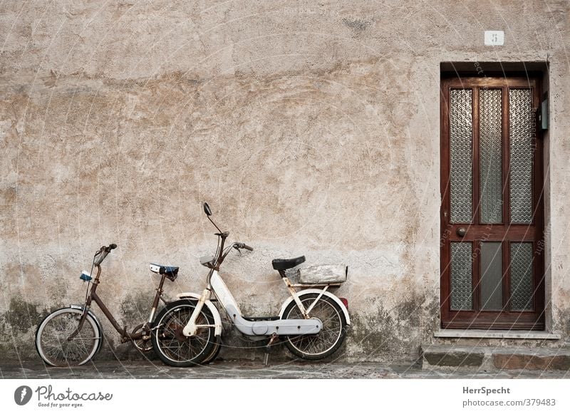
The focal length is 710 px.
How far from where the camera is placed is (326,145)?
22.6ft

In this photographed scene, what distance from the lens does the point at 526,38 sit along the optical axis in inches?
267

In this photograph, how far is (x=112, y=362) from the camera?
6.82m

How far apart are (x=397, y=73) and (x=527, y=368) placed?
118 inches

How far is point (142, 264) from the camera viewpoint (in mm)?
6938

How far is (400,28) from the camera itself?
270 inches

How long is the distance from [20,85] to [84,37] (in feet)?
2.65

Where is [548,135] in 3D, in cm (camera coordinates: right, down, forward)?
(253, -68, 678)

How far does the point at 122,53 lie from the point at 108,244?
1.89 meters

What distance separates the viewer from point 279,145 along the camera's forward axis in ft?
22.6

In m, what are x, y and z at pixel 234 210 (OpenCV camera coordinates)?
(-0.50, 0.03, 6.91)

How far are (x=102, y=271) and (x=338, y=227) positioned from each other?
2354 mm

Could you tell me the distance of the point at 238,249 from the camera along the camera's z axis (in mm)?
6688

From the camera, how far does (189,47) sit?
7004mm

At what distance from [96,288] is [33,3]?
293cm

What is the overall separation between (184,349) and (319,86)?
2.84 meters

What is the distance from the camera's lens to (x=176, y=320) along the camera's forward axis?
21.5 ft

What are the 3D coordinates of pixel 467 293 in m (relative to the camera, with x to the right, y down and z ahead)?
(1.81, 0.86, 7.02)
